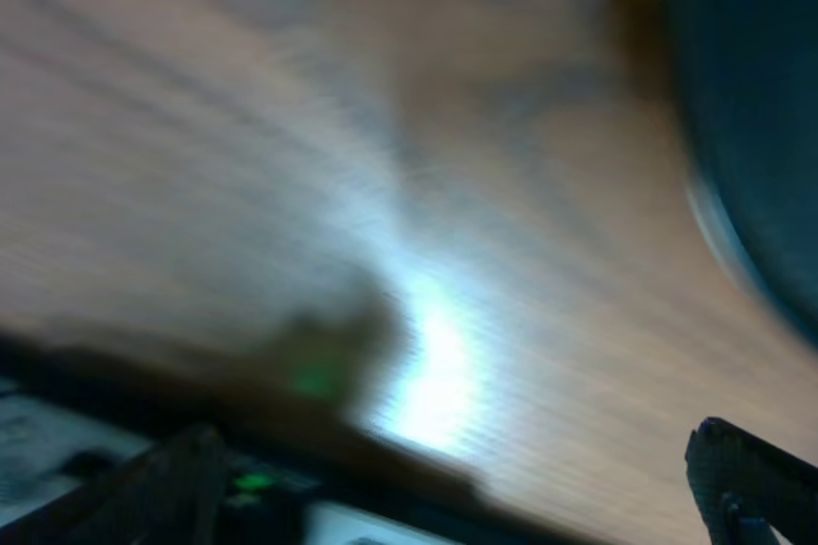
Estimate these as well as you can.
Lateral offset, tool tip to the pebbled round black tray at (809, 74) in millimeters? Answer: right: 125 mm
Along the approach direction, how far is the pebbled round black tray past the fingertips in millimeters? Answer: 115 mm
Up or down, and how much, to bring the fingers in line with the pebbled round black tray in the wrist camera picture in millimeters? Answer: up: 59 mm
